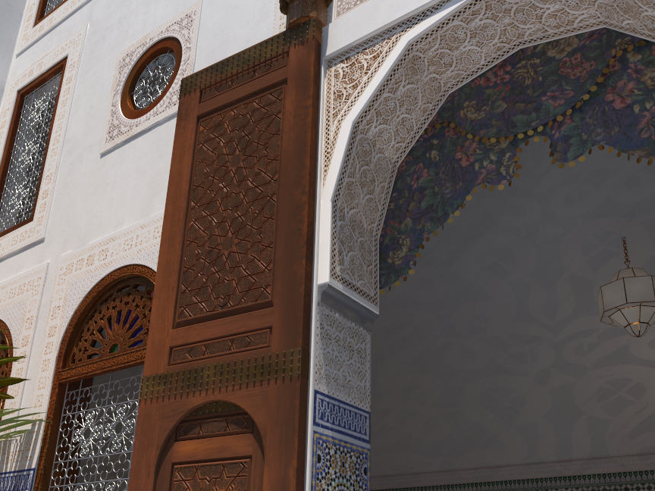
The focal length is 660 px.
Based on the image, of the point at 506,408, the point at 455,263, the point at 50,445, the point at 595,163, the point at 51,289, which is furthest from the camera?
the point at 455,263

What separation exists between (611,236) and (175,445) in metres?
2.96

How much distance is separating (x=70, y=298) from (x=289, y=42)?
4.21ft

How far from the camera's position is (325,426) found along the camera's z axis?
170 centimetres

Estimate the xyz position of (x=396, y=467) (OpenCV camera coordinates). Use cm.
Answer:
(44, 139, 402)

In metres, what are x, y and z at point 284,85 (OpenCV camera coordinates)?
(-0.14, -0.50, 2.19)

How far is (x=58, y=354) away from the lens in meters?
2.52

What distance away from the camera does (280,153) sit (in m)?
2.07

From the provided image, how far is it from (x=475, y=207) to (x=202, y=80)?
253 centimetres

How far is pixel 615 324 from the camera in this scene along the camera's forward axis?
283 cm

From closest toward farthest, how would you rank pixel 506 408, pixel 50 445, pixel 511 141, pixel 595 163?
pixel 511 141, pixel 50 445, pixel 506 408, pixel 595 163

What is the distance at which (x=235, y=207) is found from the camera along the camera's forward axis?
2082 millimetres

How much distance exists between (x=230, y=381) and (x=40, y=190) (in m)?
1.84

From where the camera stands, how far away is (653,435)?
3253 mm

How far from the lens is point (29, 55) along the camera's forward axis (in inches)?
153

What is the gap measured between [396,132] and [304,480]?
1119mm

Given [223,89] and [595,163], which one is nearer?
[223,89]

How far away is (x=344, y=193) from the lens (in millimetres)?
2000

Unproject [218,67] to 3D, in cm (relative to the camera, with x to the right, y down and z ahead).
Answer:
(-38, -61, 242)

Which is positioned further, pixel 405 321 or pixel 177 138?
pixel 405 321

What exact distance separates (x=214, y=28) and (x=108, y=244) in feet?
3.11

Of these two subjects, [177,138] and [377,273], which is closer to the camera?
[377,273]

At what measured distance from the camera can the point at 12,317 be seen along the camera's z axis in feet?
9.32
